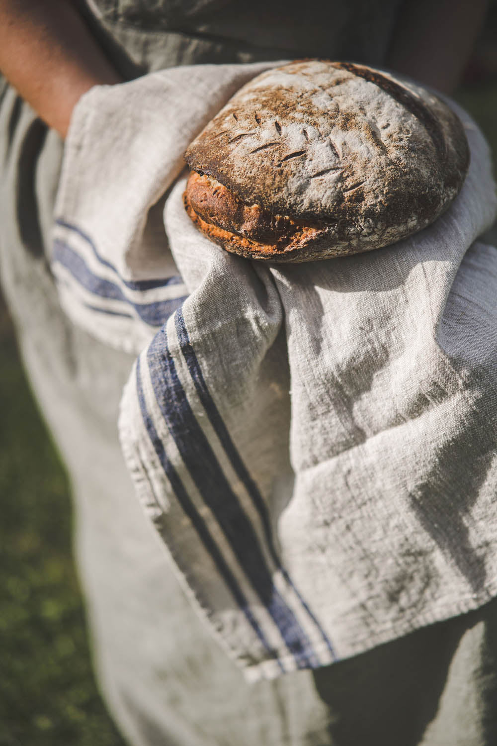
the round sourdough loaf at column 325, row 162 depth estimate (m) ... 0.53
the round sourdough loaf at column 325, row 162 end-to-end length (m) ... 0.21
